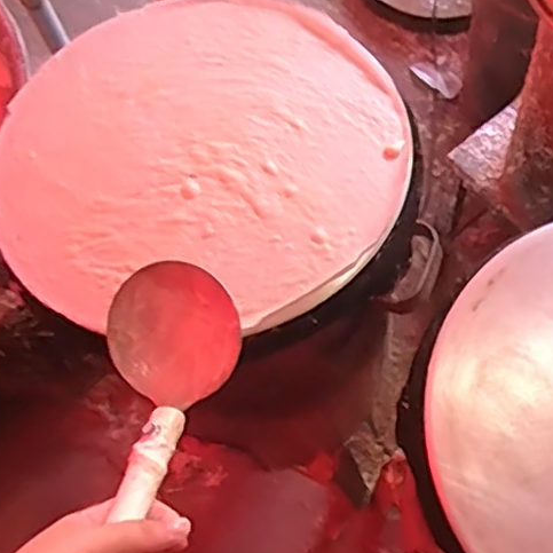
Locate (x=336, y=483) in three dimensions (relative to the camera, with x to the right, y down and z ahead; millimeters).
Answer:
(112, 378, 1289)

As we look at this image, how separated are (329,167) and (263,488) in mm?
835

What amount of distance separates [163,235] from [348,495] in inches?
31.83

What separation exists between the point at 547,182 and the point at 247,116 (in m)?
0.450

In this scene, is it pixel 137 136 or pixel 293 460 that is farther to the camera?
pixel 293 460

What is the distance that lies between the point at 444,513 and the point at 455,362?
11.7cm

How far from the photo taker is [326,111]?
2.218 ft

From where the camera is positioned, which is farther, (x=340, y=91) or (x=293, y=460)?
(x=293, y=460)

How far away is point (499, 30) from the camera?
1.386m

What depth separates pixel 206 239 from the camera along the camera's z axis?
2.083 ft

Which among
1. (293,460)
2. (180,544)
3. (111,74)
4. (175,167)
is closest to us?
(180,544)

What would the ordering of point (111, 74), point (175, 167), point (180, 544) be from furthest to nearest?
point (111, 74) > point (175, 167) > point (180, 544)

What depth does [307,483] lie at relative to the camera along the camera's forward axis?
52.06 inches

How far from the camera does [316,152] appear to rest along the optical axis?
65.7 cm

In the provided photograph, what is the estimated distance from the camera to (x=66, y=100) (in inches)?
28.59

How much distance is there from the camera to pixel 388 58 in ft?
5.910

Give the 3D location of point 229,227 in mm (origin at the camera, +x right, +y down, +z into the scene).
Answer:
(-38, -42, 640)

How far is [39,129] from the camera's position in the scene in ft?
2.346

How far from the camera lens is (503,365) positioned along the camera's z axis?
55.6 centimetres

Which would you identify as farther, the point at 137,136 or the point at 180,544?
the point at 137,136

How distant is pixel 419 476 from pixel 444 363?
9.2 cm

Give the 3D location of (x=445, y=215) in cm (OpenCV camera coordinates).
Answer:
(29.7, -10.5, 122.1)

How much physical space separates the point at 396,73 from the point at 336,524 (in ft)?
3.481
